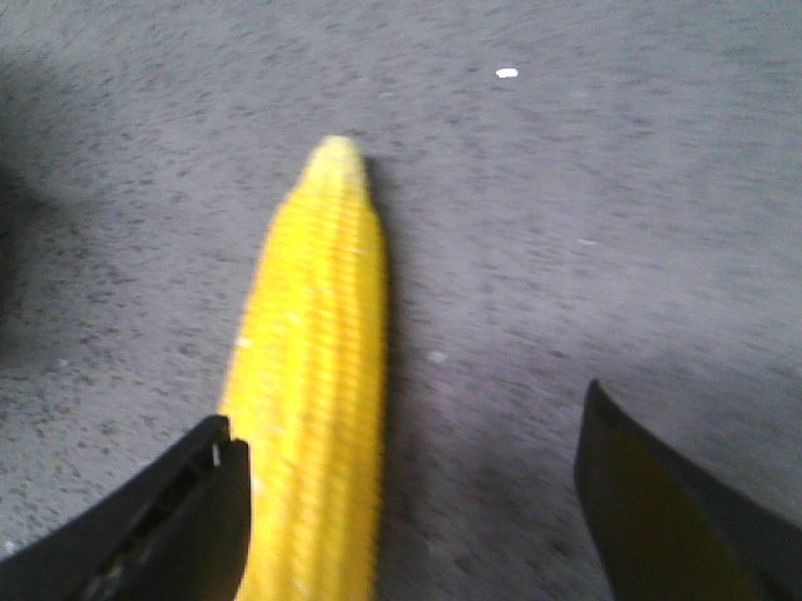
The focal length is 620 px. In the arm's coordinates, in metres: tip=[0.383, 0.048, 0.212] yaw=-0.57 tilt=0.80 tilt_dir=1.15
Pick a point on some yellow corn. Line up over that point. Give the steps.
Yellow corn: pixel (302, 395)
Spot straight below the gripper: (460, 505)
Error right in the image ~ -0.040 m
Error up in the image ~ 0.028 m
Image right, in the arm's axes = (cos(yaw), sin(yaw)) = (cos(-0.57), sin(-0.57)) = (0.842, -0.540)
Image up, in the arm's axes = (-sin(yaw), cos(yaw)) = (0.540, 0.842)
Move = error right * image right + error up * image up = -0.040 * (0.842, -0.540) + 0.028 * (0.540, 0.842) = (-0.019, 0.045) m
Goal = tip + move = (0.383, 0.048) + (-0.019, 0.045) = (0.364, 0.093) m
Length of the move = sqrt((-0.019)**2 + 0.045**2) = 0.049 m
Already lined up (within 0.02 m)? 0.049 >= 0.02, so no
